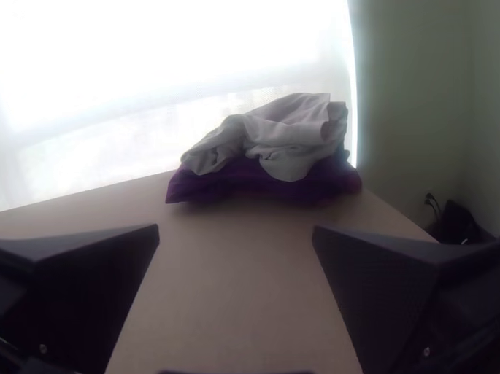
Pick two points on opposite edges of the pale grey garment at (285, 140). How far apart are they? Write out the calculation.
Physical size ≈ 23.9 cm
Opposite edges: (194, 172), (346, 119)
Size in pixels = √((346 − 194)² + (172 − 119)²) = 161 px
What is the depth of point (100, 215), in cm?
40.0
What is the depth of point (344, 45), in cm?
69.1
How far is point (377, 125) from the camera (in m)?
0.811
